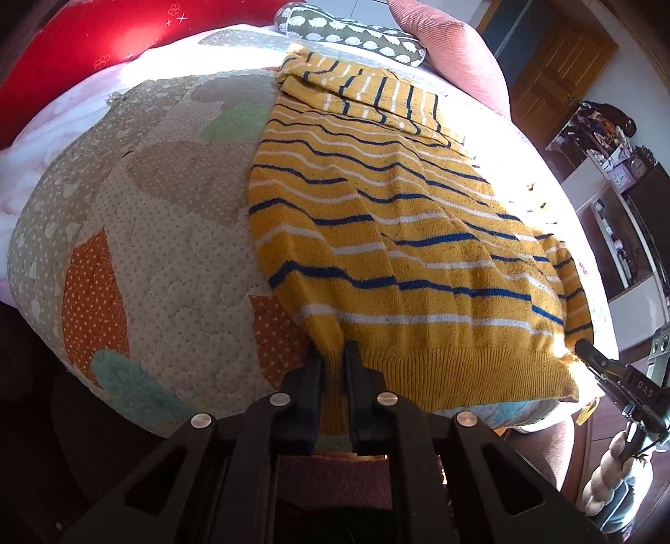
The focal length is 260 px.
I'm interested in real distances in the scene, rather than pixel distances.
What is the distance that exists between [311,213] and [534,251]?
226 millimetres

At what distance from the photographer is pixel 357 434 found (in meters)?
0.066

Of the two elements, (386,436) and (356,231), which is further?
(356,231)

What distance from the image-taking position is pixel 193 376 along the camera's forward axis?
0.106 meters

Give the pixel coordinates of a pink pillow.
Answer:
(455, 50)

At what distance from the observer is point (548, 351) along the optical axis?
0.417 feet

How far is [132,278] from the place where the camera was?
11.0cm

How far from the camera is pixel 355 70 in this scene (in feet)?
0.921

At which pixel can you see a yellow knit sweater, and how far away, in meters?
(397, 234), 0.166 meters

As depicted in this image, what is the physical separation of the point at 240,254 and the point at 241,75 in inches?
11.45

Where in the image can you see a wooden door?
[556,71]

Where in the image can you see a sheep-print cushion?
[355,36]

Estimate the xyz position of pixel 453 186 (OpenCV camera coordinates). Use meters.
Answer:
(0.115, -0.090, 0.214)

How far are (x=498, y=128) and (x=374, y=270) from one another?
1.850 ft

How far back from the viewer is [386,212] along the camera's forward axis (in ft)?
0.572

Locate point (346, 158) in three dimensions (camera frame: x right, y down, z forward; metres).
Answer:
(0.011, -0.097, 0.188)

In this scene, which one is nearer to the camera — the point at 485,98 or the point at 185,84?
the point at 185,84

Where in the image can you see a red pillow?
[108, 34]

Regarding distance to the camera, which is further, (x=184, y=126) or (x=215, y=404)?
(x=184, y=126)

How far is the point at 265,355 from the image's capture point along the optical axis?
4.60 inches

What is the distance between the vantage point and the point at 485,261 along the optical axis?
151mm

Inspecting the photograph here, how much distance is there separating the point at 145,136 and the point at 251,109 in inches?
4.28

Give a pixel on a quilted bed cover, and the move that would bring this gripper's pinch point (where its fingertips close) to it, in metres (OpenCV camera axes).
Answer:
(159,234), offset (-0.099, -0.061, -0.009)
